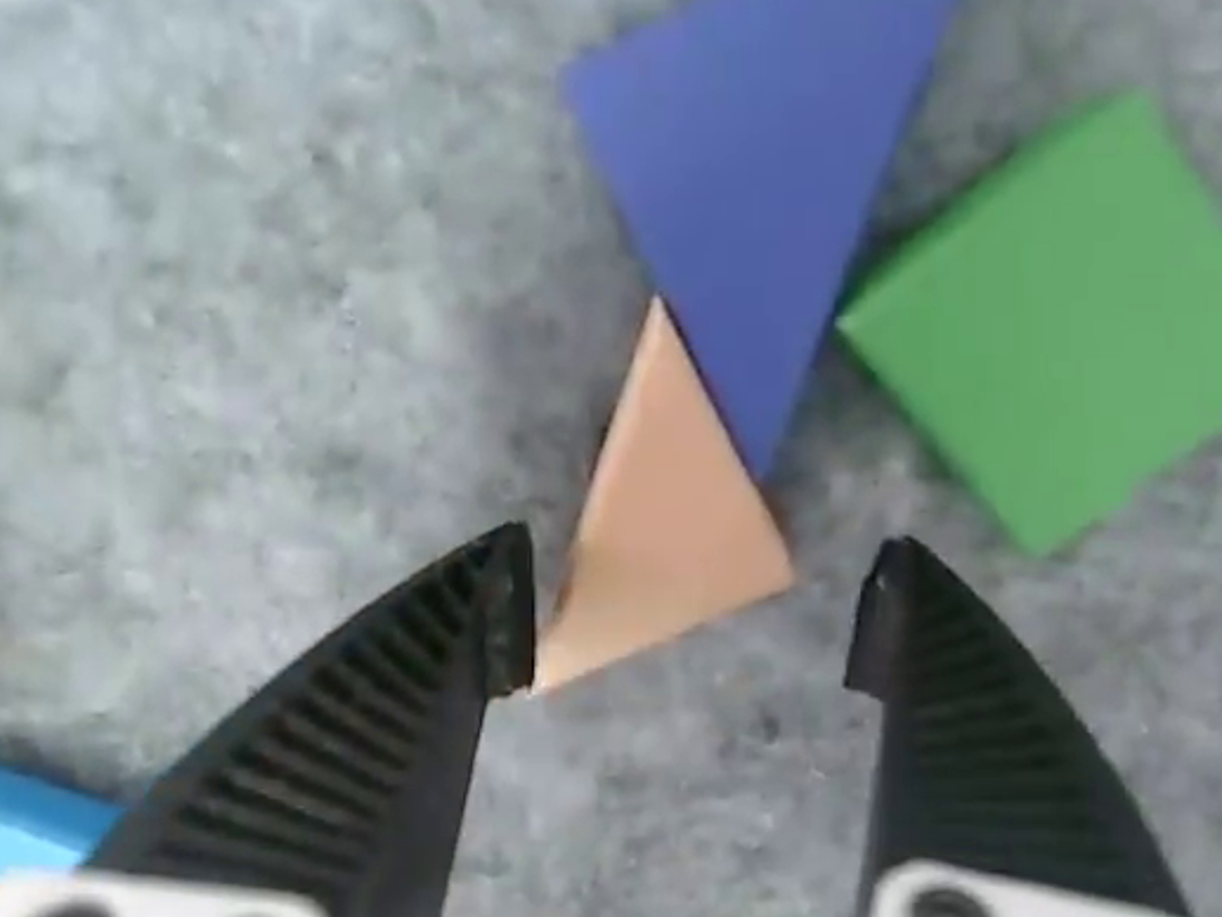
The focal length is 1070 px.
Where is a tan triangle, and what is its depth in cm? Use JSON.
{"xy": [663, 516], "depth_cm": 12.2}
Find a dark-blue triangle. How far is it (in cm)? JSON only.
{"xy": [788, 135], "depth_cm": 11.1}
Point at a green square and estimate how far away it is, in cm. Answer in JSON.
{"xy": [1071, 320], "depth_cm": 11.2}
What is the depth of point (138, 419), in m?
0.129
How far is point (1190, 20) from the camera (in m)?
0.112
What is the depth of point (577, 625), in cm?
12.6
